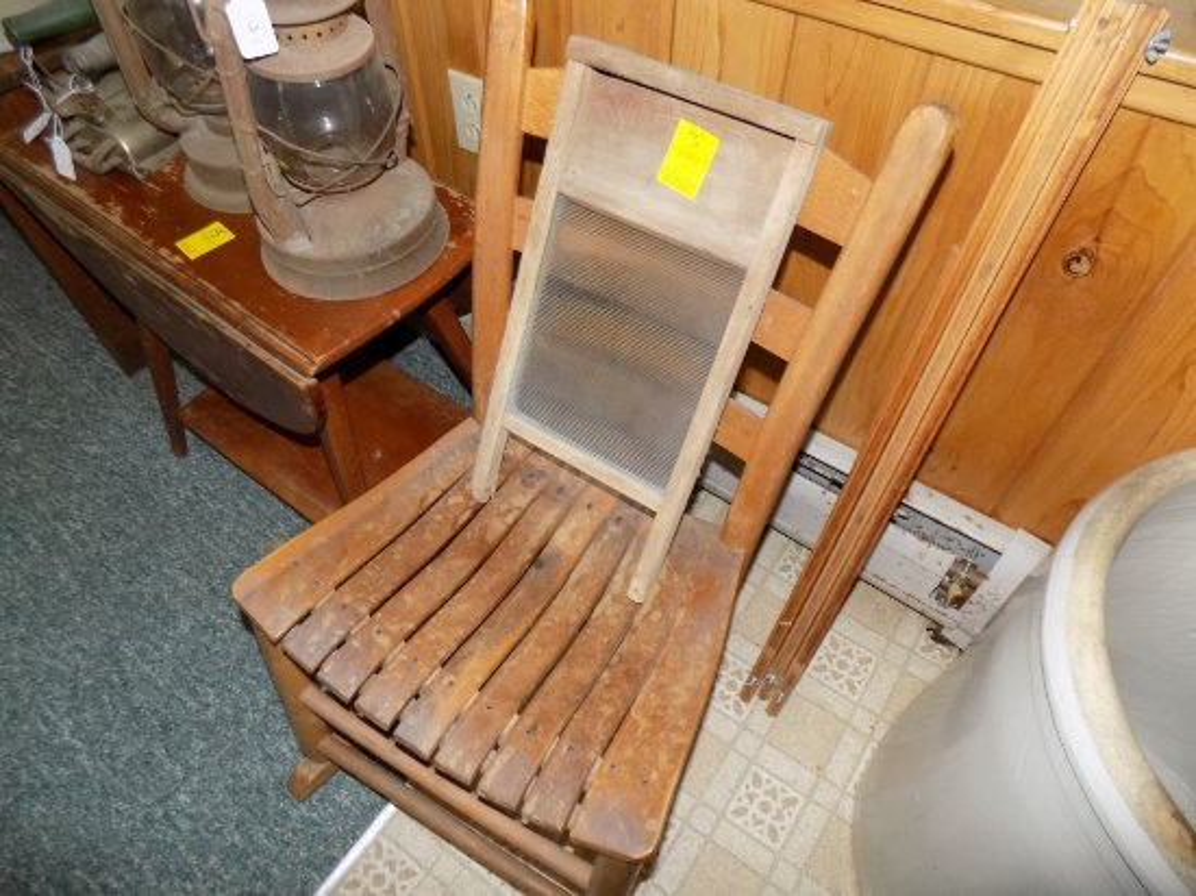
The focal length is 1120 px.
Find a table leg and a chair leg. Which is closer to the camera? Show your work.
Table leg: at (164, 388), depth ≈ 153.0 cm
Chair leg: at (299, 720), depth ≈ 122.8 cm
Depths: 122.8 < 153.0
Answer: chair leg
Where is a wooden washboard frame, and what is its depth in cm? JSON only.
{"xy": [668, 220], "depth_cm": 100.3}
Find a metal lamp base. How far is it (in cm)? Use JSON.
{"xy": [364, 238], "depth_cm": 119.2}
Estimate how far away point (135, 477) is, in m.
1.613
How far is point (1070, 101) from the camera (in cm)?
87.1
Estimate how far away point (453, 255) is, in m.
1.273
